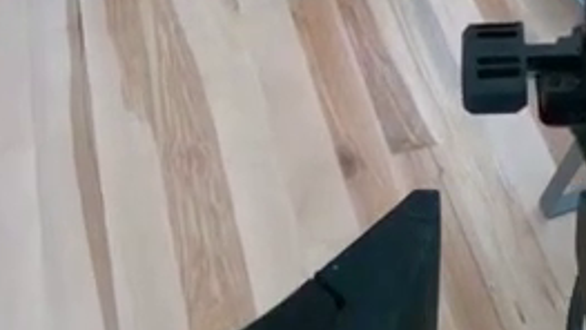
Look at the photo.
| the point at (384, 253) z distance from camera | 8.2 cm |
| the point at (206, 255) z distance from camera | 55.7 cm |
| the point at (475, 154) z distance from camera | 59.1 cm |
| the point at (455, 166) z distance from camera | 58.7 cm |
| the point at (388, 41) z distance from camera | 65.4 cm |
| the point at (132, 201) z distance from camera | 58.1 cm |
